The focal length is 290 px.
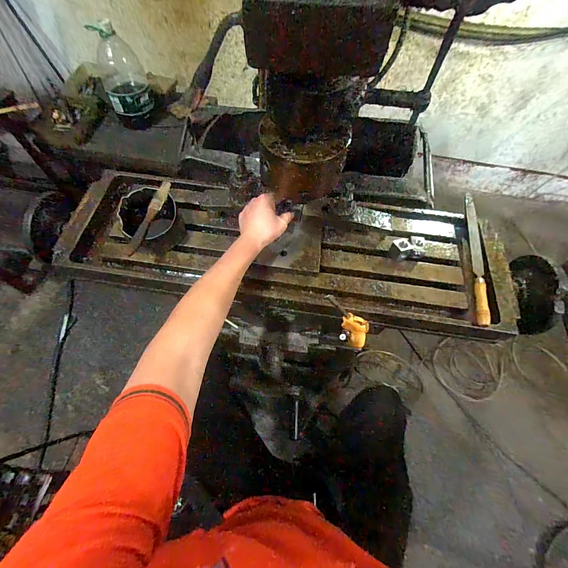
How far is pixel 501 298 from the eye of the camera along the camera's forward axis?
529 millimetres

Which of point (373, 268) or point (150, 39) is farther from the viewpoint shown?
point (150, 39)

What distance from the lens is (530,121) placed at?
145.3 centimetres

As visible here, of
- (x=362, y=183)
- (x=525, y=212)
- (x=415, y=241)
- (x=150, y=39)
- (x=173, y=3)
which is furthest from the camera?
(x=525, y=212)

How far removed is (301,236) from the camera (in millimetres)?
535

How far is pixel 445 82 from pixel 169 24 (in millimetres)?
1279

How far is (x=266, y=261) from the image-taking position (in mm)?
518

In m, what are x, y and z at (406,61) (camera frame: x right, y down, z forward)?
(0.526, -0.966, 1.277)

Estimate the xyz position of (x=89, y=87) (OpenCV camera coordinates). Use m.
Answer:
(-0.995, -1.005, 1.411)

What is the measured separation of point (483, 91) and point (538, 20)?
0.27m

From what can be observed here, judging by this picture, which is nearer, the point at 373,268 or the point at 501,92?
the point at 373,268

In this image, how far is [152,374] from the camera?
29.0 centimetres

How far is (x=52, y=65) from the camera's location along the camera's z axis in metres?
1.48

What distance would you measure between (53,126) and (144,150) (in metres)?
0.36

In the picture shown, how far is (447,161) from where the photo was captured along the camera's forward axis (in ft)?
5.54

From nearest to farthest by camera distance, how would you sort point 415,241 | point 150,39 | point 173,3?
point 415,241 → point 173,3 → point 150,39

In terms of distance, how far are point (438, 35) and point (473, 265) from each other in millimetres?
1174

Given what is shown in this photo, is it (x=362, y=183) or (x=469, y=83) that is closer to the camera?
(x=362, y=183)

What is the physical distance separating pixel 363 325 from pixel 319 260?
0.13m

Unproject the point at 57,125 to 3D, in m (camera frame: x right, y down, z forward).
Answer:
(-0.954, -0.666, 1.161)

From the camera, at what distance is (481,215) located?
196.7cm

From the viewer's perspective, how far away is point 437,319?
502 millimetres

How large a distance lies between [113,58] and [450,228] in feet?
4.44
